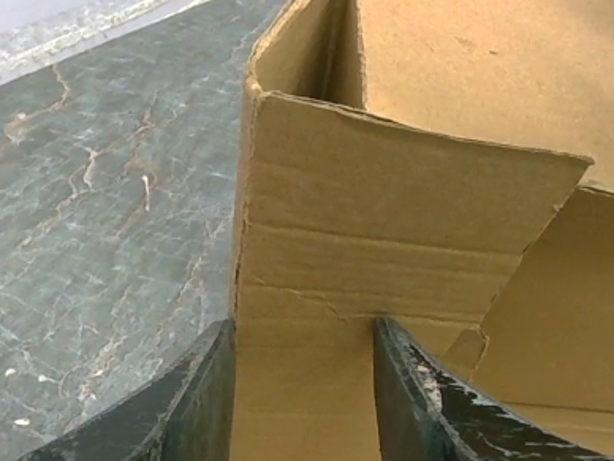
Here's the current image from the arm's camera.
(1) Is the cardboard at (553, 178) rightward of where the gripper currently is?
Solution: Yes.
